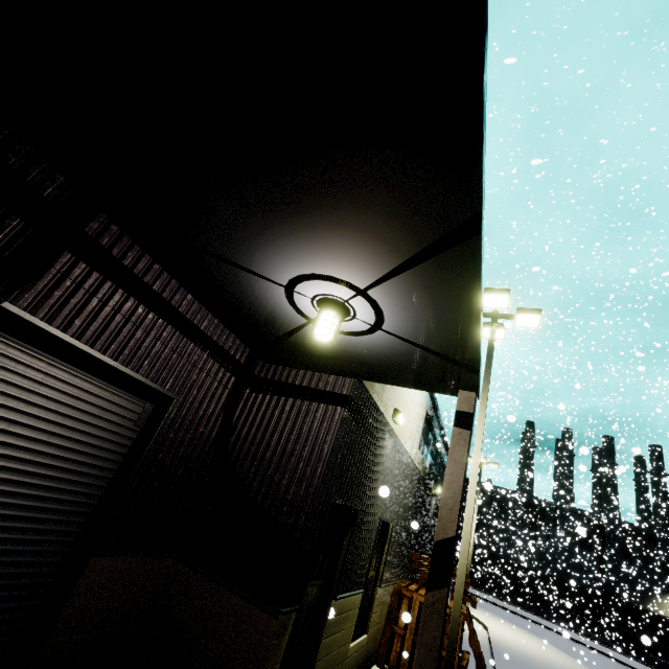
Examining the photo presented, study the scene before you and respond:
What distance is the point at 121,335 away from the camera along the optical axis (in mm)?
4156

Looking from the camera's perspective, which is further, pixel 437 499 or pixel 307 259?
pixel 437 499

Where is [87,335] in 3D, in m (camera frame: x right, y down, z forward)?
(-2.82, 0.01, 3.81)

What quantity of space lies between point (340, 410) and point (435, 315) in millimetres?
2774

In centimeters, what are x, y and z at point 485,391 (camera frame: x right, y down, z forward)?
(418, 158, 927)

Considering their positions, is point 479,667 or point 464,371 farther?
point 479,667

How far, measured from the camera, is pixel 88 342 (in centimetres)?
383

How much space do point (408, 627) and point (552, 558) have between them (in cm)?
6112

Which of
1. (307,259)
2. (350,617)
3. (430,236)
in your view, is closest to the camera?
(430,236)

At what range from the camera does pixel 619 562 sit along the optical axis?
50125mm

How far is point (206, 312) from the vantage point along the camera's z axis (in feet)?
17.4

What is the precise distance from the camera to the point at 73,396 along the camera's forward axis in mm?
4012

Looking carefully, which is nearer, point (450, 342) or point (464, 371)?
point (450, 342)

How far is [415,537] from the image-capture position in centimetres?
1284

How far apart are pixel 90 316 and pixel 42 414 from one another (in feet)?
3.97

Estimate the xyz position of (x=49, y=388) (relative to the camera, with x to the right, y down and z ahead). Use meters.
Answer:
(-3.22, 0.61, 3.79)

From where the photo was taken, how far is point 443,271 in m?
2.87

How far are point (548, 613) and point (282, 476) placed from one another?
6386 centimetres

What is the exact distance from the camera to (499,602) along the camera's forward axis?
3716 centimetres

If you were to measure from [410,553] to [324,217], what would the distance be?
43.6ft

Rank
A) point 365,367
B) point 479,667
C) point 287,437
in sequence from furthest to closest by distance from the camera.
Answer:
point 479,667 > point 287,437 > point 365,367

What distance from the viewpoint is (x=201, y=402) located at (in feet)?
17.7

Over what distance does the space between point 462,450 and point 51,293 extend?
510 cm
